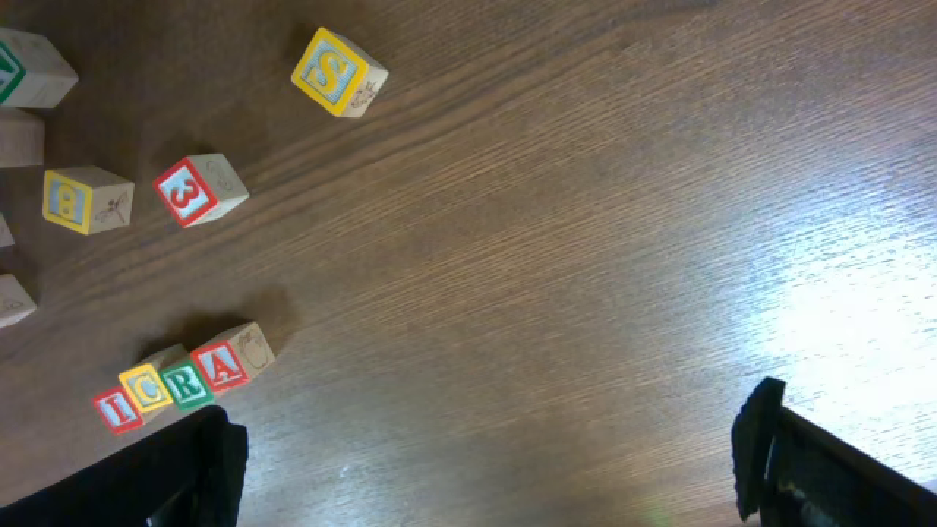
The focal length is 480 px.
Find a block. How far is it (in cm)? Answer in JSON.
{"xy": [340, 75], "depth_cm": 22.9}
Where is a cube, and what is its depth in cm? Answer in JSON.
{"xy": [199, 188], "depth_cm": 25.8}
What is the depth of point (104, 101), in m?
0.285
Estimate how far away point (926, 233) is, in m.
0.236
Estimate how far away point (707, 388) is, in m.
0.276
